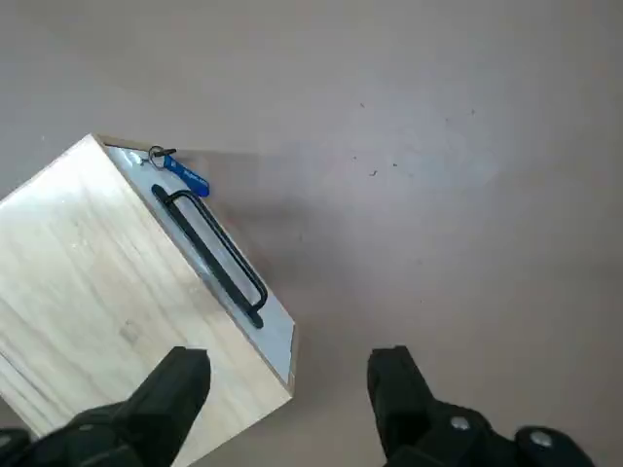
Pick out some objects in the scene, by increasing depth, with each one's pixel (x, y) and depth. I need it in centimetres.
1. wooden box: [100, 277]; 39.0 cm
2. blue key tag: [200, 186]; 52.7 cm

